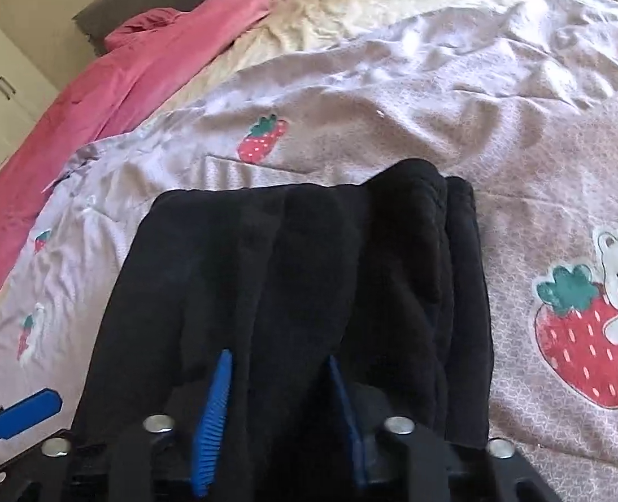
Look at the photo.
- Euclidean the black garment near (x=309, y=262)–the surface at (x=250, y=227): 4 centimeters
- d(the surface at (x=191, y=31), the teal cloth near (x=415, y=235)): teal cloth not visible
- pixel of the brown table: can't see any brown table
